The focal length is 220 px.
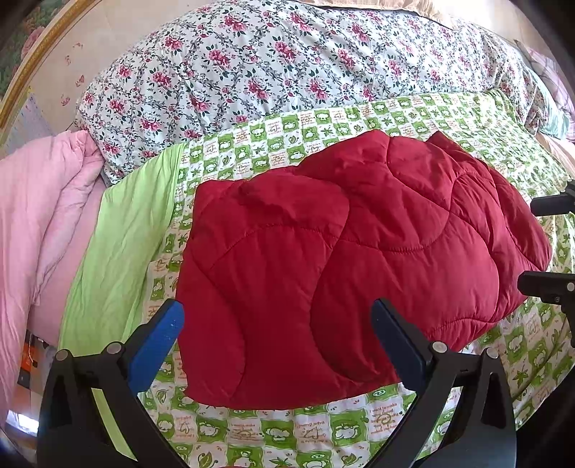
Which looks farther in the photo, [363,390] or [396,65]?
[396,65]

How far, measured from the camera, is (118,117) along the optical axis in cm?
40.6

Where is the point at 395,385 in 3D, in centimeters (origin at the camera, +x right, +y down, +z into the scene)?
(13.0, 16.3, 17.6)

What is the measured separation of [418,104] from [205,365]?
68.9 cm

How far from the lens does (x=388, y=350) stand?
0.270ft

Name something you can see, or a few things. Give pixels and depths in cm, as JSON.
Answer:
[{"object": "puffy red jacket", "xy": [359, 252], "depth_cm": 18.1}]

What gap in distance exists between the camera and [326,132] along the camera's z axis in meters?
0.458

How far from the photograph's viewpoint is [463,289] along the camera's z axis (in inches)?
5.48

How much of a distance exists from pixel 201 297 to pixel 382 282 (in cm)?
17.2

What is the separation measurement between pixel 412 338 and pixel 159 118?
62.1 cm

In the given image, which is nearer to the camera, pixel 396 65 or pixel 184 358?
pixel 184 358

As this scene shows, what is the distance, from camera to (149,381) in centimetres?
6.4

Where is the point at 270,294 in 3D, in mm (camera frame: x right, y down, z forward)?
(-5, 50, 187)

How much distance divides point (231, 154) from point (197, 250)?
31.1cm

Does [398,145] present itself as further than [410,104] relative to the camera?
No

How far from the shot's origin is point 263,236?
0.736 ft

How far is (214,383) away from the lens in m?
0.168

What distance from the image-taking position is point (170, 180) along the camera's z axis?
0.486 meters
